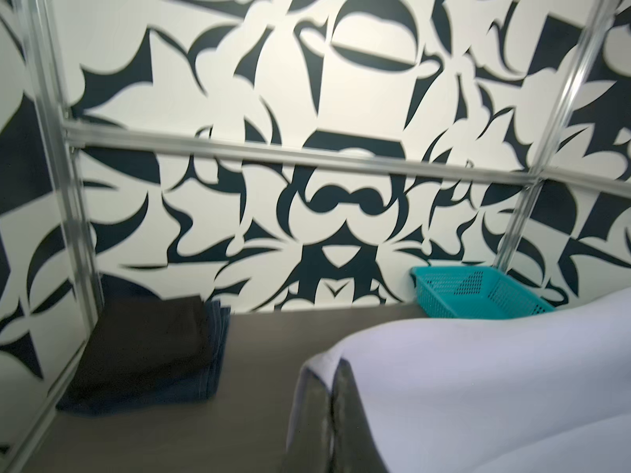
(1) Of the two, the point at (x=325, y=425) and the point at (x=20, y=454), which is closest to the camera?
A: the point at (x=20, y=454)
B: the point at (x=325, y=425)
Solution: B
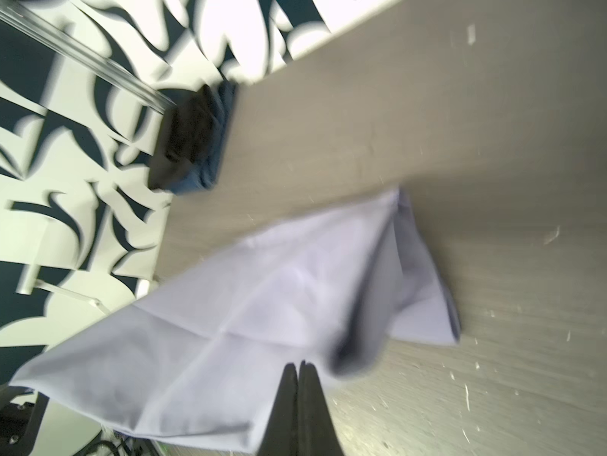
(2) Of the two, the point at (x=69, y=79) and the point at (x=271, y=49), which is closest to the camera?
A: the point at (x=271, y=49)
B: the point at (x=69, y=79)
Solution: A
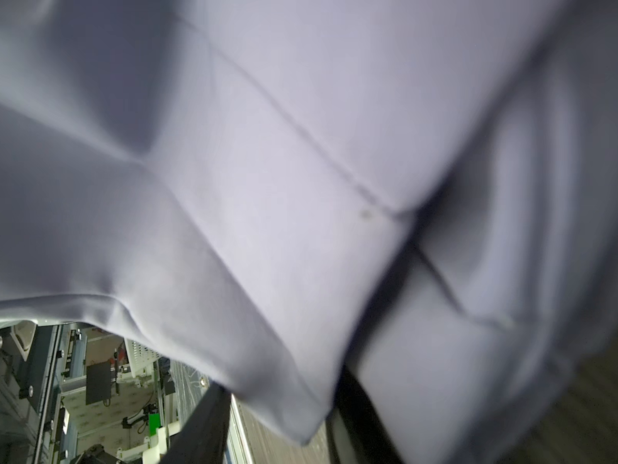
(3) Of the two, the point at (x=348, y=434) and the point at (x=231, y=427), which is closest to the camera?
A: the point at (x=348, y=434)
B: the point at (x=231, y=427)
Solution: A
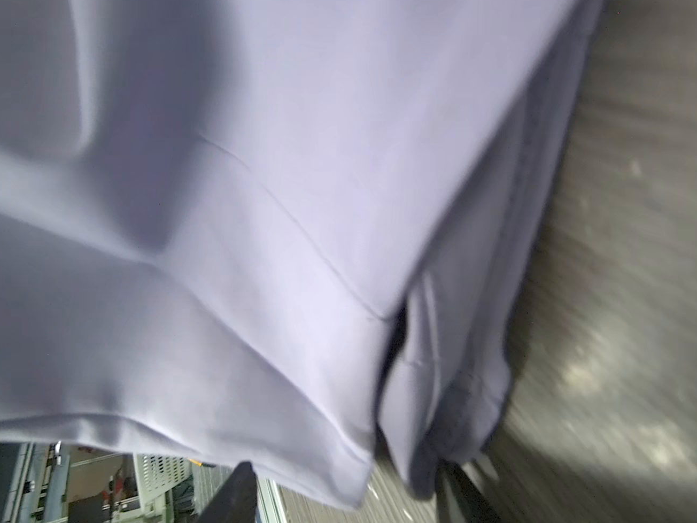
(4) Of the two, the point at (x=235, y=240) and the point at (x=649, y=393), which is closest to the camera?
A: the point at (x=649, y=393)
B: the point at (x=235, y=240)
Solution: A
